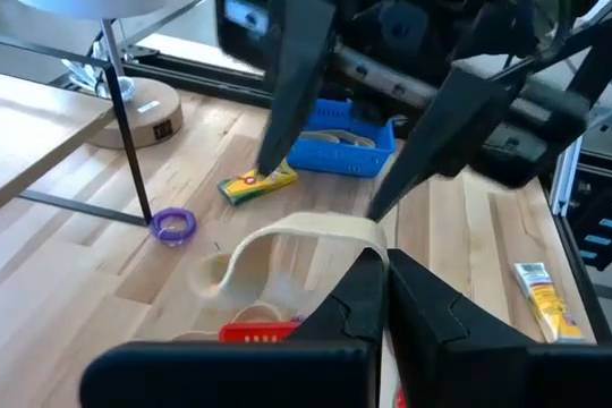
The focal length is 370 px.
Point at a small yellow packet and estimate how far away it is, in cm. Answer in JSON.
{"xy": [243, 187], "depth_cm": 45.0}
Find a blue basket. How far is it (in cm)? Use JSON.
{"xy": [315, 154], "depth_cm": 49.1}
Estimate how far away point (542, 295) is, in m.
0.394
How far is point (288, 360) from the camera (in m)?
0.035
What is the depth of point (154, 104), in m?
0.515
